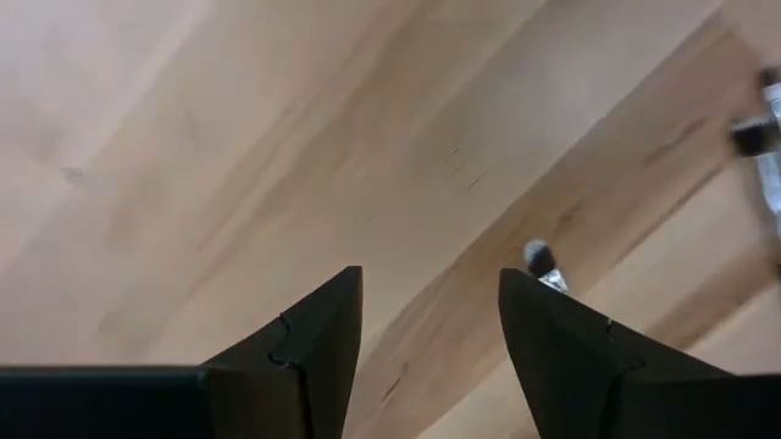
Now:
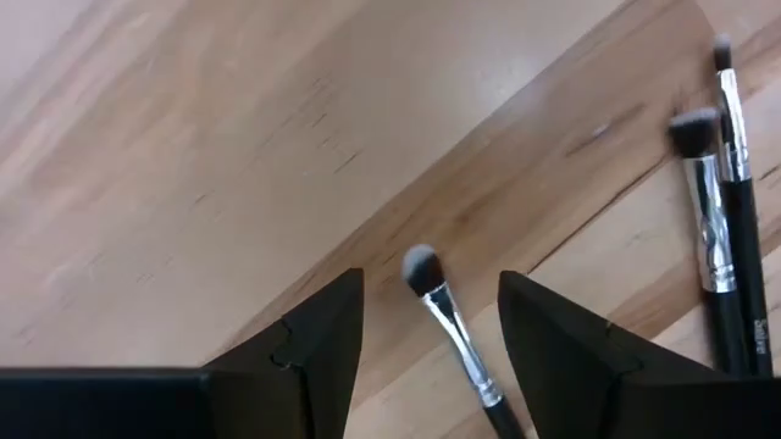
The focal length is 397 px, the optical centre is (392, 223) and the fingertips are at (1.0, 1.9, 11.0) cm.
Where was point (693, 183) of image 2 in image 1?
[758, 176]
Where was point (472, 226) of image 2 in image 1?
[575, 223]
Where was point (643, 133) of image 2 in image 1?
[709, 140]
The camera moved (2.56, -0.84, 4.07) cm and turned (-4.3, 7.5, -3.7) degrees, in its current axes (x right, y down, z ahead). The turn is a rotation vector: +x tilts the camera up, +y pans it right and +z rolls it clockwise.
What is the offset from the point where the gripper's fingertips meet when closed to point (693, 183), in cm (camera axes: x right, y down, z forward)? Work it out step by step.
Match in image 1: (758, 176)
Lens distortion: small, but the shift is too small to rely on once the turn is undone
Depth: about 11.3 cm
Right of the camera = (x - centre x) * depth / focal length = (693 - 392) * 11.3 / 397 = 8.6 cm
Down from the camera = (y - centre y) * depth / focal length = (183 - 223) * 11.3 / 397 = -1.1 cm
Offset = (right, down, depth) - fingertips = (8.6, -1.1, 11.3) - (1.0, 1.9, 11.0) = (7.6, -3.0, 0.3) cm
Is that point where the fingertips would close? no
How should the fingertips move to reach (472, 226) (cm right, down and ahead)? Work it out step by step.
Match in image 1: (575, 223)
Lens distortion: small
With the camera's turn undone = (575, 223) rotated by (4.3, -7.5, 3.7) degrees = (516, 204)
Parallax in x = 516 - 472 = 44 px
Pixels from centre = 516 - 392 = 124 px
Depth = (focal length * move right - pixels from centre * move ahead) / parallax = (397 * 2.56 - 124 * 4.07) / 44 = (1016.32 - 504.68) / 44 = 511.64 / 44 = 11.6 cm
Right of the camera = (x - centre x) * depth / focal length = (472 - 392) * 11.6 / 397 = 2.3 cm
Down from the camera = (y - centre y) * depth / focal length = (226 - 223) * 11.6 / 397 = 0.1 cm
Offset = (right, down, depth) - fingertips = (2.3, 0.1, 11.6) - (1.0, 1.9, 11.0) = (1.3, -1.8, 0.6) cm
Is that point where the fingertips would close? maybe
